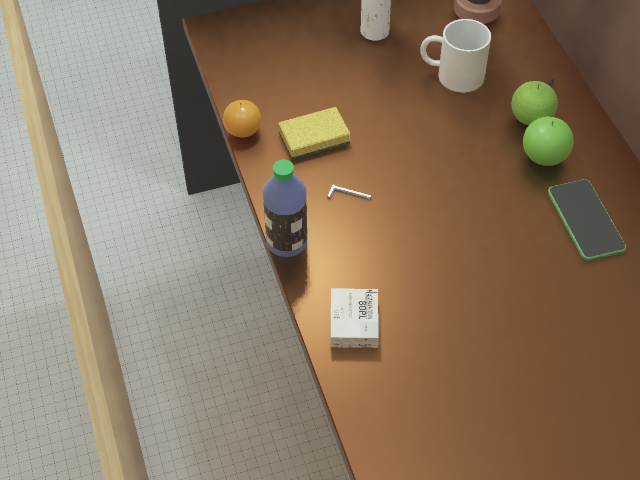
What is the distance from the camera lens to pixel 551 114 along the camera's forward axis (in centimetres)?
182.2

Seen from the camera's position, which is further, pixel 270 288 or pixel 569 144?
pixel 270 288

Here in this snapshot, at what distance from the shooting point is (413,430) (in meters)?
1.51

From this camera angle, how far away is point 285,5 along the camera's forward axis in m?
2.06

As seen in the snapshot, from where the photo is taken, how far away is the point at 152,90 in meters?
3.04

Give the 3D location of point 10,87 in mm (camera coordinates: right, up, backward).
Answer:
(-878, 433, -3055)

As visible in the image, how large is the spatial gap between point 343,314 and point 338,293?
1.51 inches

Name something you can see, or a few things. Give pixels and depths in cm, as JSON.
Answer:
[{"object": "box", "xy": [354, 318], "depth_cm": 158.7}, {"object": "bottle", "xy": [285, 211], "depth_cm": 160.1}]

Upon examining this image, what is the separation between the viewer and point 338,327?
1.58 meters

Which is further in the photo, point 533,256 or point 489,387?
point 533,256

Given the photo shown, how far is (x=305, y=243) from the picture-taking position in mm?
1696

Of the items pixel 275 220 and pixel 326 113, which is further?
pixel 326 113

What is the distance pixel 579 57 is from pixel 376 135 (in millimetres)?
532

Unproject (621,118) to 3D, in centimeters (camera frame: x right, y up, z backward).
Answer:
(56.7, 22.8, -202.5)

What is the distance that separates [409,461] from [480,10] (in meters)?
0.91

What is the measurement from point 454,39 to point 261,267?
3.106 ft

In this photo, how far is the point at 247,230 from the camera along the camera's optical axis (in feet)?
8.98

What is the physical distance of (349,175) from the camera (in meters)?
1.79
